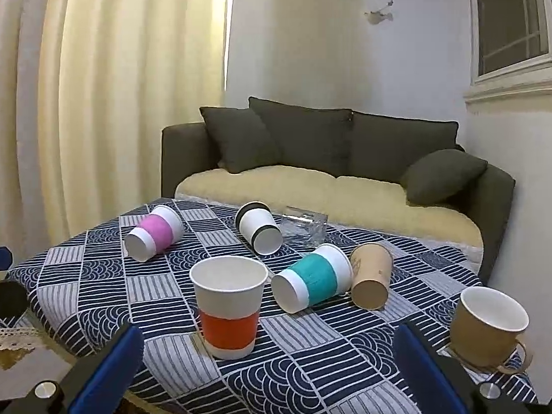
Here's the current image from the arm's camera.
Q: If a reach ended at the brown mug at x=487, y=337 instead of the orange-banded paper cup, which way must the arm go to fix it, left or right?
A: Left
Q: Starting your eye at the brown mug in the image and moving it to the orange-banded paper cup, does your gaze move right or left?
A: Left
